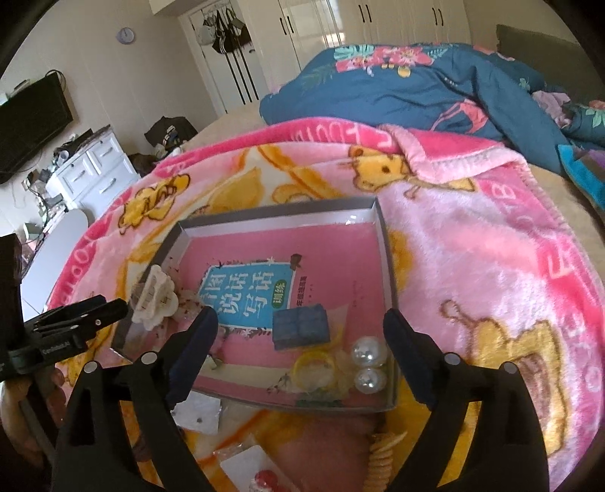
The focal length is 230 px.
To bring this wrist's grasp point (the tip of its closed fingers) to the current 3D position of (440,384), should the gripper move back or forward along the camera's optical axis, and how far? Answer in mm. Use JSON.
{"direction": "back", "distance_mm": 70}

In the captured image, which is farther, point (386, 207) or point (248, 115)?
point (248, 115)

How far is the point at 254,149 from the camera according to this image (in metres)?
0.465

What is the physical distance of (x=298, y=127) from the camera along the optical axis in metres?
0.441

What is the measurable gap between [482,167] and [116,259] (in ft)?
2.328

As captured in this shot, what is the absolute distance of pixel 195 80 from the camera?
2.256m

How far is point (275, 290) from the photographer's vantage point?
244 millimetres

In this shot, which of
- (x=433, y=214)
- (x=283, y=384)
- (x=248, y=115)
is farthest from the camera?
(x=248, y=115)

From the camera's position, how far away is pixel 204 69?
7.542 ft

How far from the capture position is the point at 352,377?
148 millimetres

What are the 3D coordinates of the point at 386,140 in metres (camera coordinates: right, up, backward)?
(0.153, 0.191, -0.362)

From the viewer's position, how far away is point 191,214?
0.409 metres

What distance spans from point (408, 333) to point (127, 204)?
2.197 feet

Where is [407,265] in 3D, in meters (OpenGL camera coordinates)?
(0.111, -0.018, -0.224)

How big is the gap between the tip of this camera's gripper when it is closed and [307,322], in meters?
0.043

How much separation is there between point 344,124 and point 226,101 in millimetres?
3211

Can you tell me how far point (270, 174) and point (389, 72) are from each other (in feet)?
1.068

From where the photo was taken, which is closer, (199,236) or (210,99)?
(199,236)

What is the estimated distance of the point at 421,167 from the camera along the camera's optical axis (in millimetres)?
305

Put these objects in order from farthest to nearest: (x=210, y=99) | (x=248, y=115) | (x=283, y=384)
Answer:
(x=210, y=99) → (x=248, y=115) → (x=283, y=384)

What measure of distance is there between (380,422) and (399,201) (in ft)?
0.849

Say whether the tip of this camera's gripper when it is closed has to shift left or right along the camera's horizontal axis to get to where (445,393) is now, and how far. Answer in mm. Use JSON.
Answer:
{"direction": "right", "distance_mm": 45}

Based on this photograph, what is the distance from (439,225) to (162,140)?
222.6cm

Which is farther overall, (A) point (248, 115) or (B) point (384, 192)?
(A) point (248, 115)

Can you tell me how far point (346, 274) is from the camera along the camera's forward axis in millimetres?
240

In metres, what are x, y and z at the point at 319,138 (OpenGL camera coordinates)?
(0.036, 0.217, -0.421)

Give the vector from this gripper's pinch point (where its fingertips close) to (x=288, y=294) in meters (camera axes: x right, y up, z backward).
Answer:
(-0.014, -0.011, -0.108)
